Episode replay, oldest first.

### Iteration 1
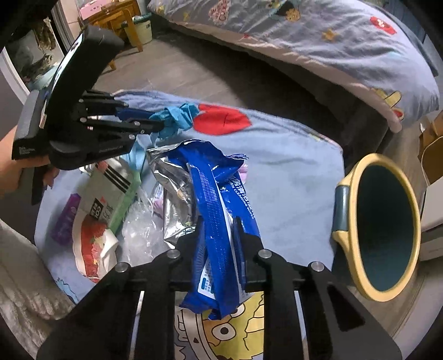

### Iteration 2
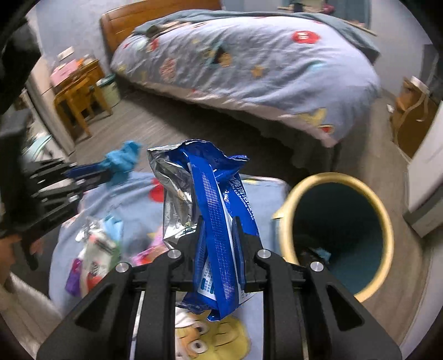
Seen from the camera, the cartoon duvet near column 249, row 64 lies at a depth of 402 mm.
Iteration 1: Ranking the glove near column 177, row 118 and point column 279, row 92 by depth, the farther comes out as point column 279, row 92.
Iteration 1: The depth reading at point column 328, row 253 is 177 mm.
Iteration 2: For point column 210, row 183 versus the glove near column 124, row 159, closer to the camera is point column 210, row 183.
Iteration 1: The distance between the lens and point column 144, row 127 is 175 mm.
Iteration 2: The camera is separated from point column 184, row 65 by 602 mm.
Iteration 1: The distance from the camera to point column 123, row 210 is 184 mm.
